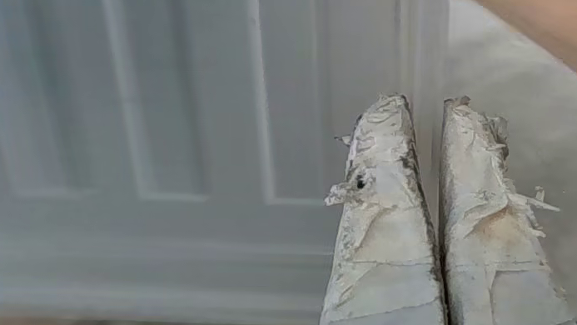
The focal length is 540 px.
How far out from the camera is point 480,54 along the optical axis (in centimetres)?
116.3

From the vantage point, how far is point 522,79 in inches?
42.92

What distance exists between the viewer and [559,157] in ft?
3.08

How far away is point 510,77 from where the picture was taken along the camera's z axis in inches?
43.29

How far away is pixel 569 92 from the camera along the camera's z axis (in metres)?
1.04
